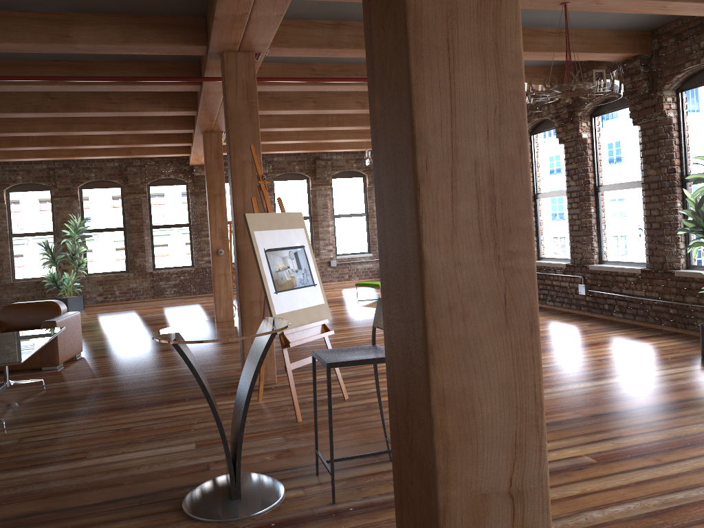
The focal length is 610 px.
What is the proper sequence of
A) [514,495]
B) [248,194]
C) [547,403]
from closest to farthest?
[514,495] < [547,403] < [248,194]

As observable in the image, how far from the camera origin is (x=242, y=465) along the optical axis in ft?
12.2

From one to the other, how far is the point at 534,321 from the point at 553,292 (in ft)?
26.4

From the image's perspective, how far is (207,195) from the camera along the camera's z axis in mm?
9787

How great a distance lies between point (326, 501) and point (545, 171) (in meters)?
7.33

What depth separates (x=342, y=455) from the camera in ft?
12.4

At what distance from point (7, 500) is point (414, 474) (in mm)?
3013

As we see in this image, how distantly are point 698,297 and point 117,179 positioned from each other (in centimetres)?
1187

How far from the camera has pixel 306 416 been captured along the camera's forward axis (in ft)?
15.1

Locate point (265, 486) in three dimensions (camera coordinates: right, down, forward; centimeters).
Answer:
(-46, 133, 323)

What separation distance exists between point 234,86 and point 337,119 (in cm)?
493

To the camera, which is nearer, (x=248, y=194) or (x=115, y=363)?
(x=248, y=194)

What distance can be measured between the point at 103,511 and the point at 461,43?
3.06m

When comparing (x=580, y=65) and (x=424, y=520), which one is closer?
(x=424, y=520)

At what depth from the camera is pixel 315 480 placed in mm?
3426

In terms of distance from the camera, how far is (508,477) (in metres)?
1.39

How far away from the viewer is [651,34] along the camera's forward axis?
22.4 feet

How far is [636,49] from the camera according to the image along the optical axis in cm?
679

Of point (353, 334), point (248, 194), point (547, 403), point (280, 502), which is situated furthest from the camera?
point (353, 334)

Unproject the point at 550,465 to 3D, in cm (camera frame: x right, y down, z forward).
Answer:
(111, 129, 342)

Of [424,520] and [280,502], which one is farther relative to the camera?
[280,502]

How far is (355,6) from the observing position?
5491 millimetres

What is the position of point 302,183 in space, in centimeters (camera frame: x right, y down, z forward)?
(-124, -131, 1533)
